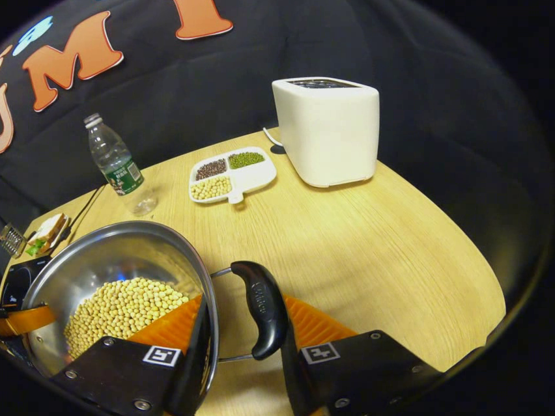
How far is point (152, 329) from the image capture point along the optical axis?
79 mm

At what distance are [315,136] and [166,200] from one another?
0.300m

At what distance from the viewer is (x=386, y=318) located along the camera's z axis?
0.156 meters

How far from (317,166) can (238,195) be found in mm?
126

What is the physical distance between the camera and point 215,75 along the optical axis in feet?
1.467

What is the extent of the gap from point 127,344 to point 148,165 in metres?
0.641

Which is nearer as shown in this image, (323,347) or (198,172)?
(323,347)

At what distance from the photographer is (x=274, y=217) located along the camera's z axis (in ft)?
0.939

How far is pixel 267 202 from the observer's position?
1.024ft

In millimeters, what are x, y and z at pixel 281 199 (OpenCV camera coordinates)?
(6, -14, 314)

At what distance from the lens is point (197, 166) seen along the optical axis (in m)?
0.413

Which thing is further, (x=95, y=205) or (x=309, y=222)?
(x=95, y=205)

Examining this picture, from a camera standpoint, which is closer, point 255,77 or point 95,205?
point 95,205

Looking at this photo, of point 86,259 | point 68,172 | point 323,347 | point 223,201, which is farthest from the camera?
point 68,172

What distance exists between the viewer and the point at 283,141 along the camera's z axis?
0.387 m

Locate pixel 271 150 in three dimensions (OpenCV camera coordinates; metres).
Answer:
(-0.009, -0.138, 0.430)

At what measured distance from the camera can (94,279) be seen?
0.177 m

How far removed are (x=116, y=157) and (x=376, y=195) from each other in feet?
1.357

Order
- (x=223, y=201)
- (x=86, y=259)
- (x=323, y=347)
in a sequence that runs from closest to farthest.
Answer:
(x=323, y=347) < (x=86, y=259) < (x=223, y=201)

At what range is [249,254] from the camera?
0.801 feet

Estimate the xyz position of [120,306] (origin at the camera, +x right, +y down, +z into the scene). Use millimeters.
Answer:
(-172, 135, 162)

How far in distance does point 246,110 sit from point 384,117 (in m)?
0.498

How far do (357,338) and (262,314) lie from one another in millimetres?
55
